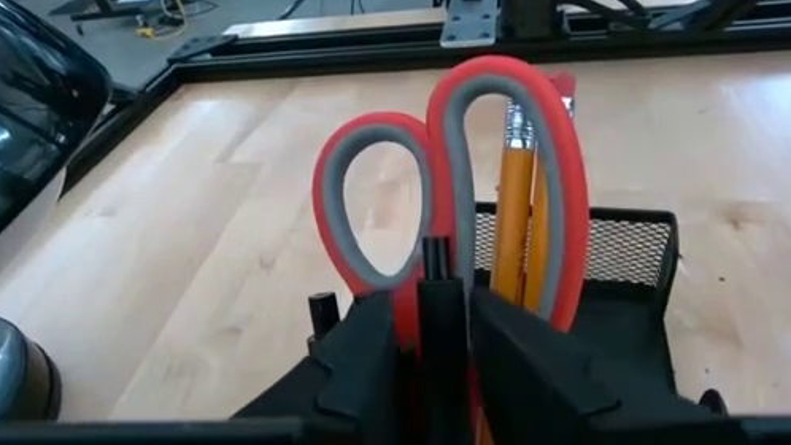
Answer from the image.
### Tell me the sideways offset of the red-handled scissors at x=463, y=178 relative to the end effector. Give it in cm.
Measured left/right from the fingertips, the red-handled scissors at x=463, y=178 sits 0.7 centimetres to the right.

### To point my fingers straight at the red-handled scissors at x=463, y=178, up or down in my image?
In the camera picture, the jaws need to travel toward the red-handled scissors at x=463, y=178 by going up.

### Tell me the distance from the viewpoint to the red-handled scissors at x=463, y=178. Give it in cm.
The distance between the lens and the red-handled scissors at x=463, y=178 is 10.3 centimetres.

